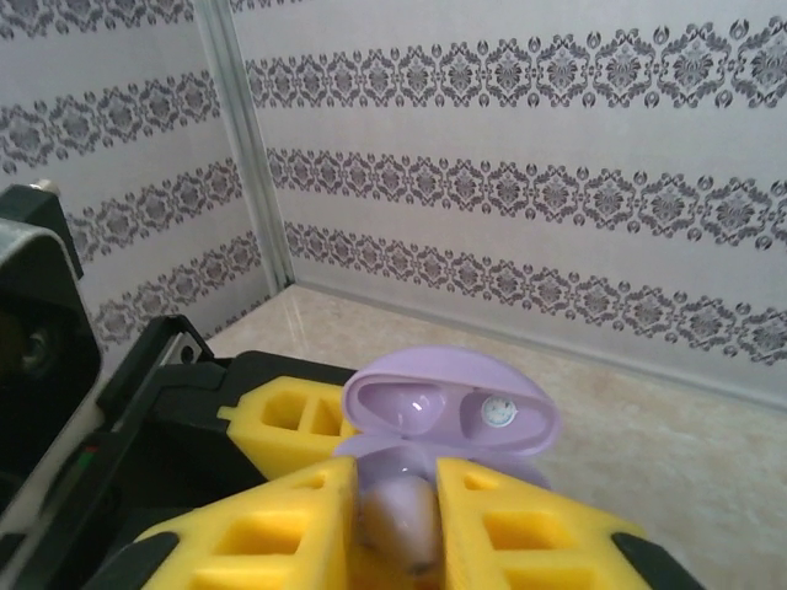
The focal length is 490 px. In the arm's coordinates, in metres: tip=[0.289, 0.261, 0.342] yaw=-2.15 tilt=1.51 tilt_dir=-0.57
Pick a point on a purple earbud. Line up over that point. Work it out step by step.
Purple earbud: pixel (400, 516)
Spot straight below the gripper: (397, 482)
Gap right in the picture ≈ 0.001 m
Gap up in the picture ≈ -0.010 m
Picture right, in the arm's axes = (cos(yaw), sin(yaw)) = (cos(-2.15), sin(-2.15)) = (-0.547, -0.837)
Picture up, in the arm's axes = (-sin(yaw), cos(yaw)) = (0.837, -0.547)
Move = gap right × picture right + gap up × picture up = 0.001 × (-0.547, -0.837) + (-0.010) × (0.837, -0.547) = (-0.009, 0.005) m
New position = tip + move = (0.289, 0.261) + (-0.009, 0.005) = (0.280, 0.266) m
Length of the move = √((-0.009)² + 0.005²) = 0.010 m
Lined up already (within 0.02 m)? 0.010 < 0.02, so yes
